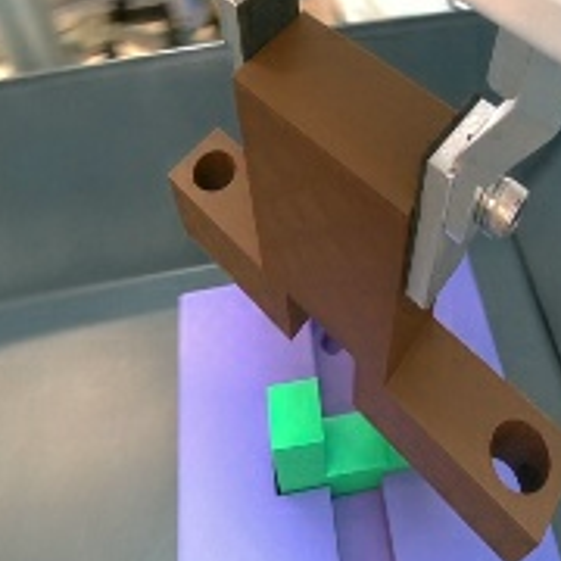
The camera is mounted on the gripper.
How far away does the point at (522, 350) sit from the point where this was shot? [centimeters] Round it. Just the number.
40

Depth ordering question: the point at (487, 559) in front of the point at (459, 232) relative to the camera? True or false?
False

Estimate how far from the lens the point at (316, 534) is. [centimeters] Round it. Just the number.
30

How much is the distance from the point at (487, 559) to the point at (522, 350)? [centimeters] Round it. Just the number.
16

